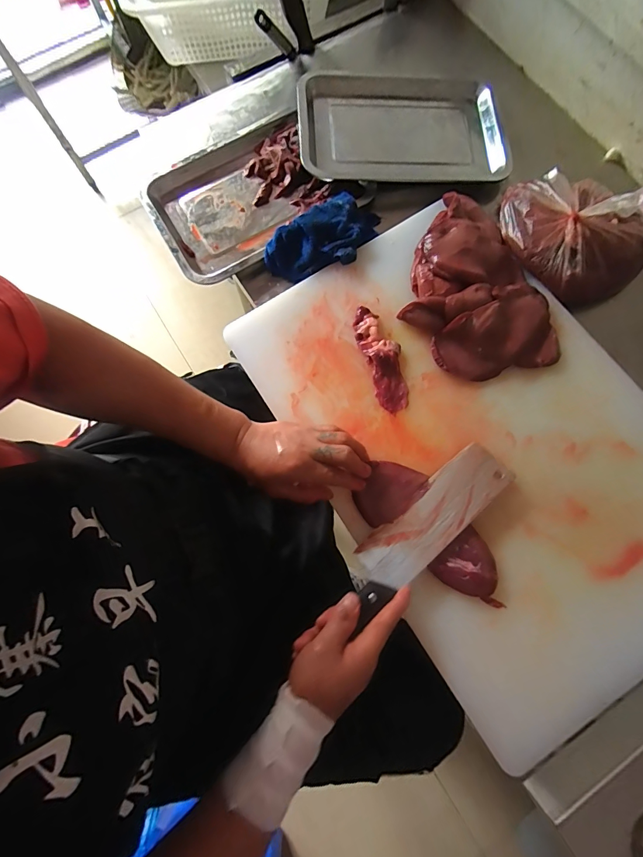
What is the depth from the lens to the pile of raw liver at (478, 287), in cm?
49.3
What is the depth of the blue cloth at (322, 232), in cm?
51.5
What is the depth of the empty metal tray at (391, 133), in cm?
57.4
